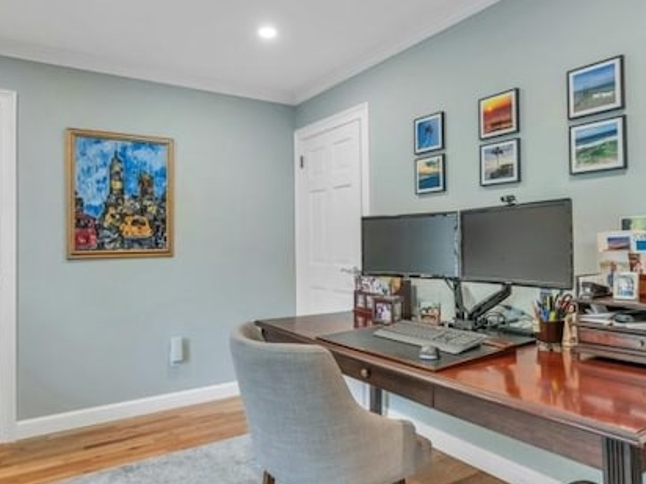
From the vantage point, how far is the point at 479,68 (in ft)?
8.09

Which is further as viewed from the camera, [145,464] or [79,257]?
[79,257]

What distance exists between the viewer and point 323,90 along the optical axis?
3.58 meters

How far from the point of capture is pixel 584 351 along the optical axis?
1668 mm

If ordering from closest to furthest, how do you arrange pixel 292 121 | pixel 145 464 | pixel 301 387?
1. pixel 301 387
2. pixel 145 464
3. pixel 292 121

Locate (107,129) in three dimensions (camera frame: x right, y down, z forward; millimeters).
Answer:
(-1419, -742, 3091)

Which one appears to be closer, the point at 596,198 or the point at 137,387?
the point at 596,198

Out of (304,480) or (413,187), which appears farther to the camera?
(413,187)

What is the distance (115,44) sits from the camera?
2818 millimetres

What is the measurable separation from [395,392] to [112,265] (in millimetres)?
2232

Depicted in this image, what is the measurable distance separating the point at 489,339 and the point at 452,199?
0.96m

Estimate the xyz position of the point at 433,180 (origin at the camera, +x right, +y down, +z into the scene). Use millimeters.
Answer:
(604, -339, 2708)

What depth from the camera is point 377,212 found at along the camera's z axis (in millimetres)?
3116

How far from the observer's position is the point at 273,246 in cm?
381

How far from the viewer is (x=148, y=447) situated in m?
2.71

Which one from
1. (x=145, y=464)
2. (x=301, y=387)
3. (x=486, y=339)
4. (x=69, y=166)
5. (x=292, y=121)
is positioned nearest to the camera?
(x=301, y=387)

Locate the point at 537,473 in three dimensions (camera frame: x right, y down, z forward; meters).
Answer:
(0.95, 1.03, 2.23)

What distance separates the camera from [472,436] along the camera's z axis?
99.3 inches

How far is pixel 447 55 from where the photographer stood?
2.63m

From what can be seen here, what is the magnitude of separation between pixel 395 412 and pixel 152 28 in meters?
2.65

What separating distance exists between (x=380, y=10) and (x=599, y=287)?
170 centimetres

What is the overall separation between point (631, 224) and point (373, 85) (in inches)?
69.7

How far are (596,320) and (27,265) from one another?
293 cm
